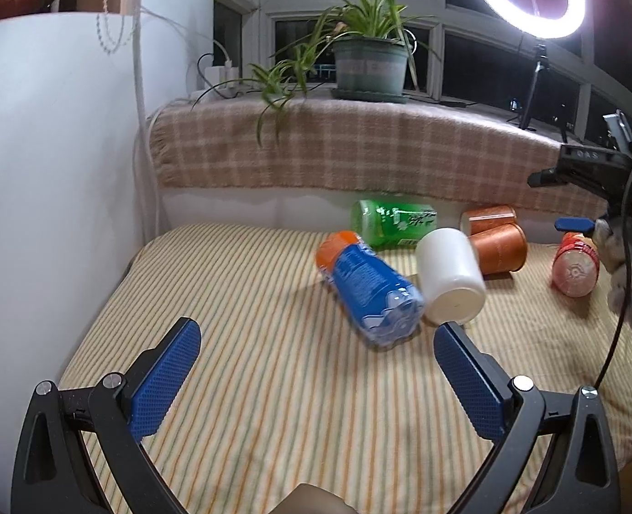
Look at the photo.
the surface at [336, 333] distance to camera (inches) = 11.0
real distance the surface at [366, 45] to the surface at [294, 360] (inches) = 18.6
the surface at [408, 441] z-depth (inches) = 7.2
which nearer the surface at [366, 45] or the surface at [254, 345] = surface at [254, 345]
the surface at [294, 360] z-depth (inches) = 9.8
